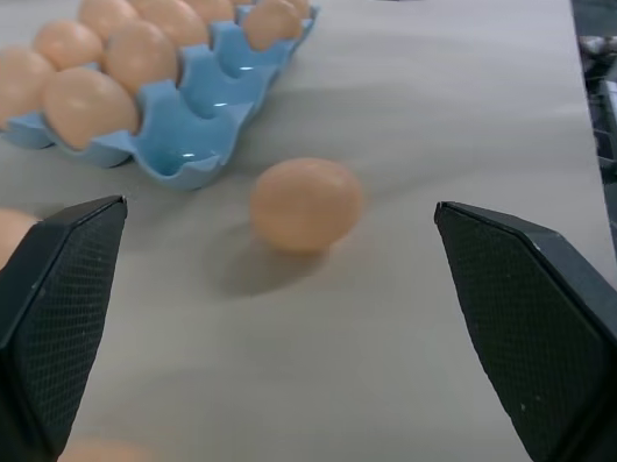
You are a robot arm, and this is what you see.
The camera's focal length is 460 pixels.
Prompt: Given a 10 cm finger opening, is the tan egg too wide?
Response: No

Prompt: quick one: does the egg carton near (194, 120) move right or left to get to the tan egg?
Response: Right

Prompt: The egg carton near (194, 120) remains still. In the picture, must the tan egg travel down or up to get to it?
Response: Up

